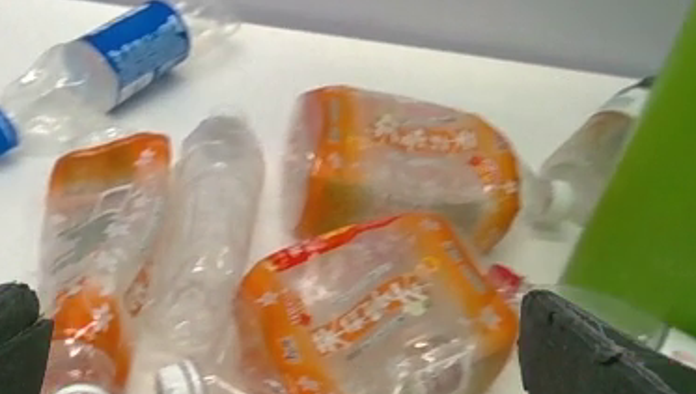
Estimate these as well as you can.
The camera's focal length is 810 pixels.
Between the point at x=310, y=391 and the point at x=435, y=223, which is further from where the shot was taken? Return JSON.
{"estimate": "point at x=435, y=223"}
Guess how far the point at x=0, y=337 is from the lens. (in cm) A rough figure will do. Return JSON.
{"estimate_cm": 12}
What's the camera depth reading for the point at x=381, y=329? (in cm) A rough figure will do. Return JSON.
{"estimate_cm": 43}
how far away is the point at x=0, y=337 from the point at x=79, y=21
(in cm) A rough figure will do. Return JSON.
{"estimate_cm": 60}
